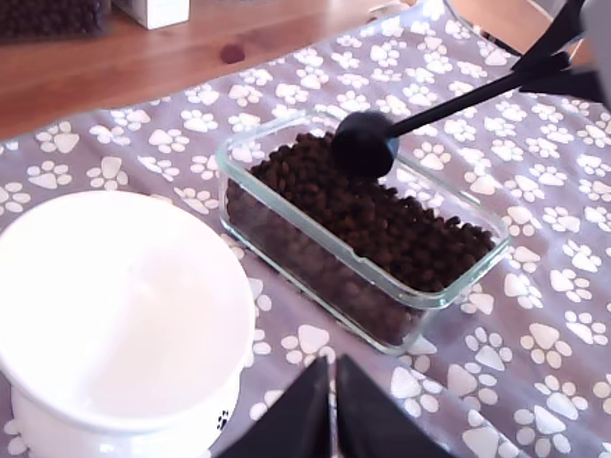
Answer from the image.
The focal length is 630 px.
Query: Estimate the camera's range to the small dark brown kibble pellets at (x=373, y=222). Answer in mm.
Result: 429
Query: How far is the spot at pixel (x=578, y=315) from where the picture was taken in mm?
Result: 453
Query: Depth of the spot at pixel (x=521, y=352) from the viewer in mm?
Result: 420
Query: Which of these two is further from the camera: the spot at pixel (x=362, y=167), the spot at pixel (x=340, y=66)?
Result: spot at pixel (x=340, y=66)
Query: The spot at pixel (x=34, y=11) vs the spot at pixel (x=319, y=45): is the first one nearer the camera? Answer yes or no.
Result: yes
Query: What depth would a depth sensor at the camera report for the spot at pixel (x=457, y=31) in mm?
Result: 774
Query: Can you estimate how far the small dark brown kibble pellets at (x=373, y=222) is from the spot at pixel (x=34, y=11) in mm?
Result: 385
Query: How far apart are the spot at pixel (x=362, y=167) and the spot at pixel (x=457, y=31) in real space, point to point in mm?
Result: 412
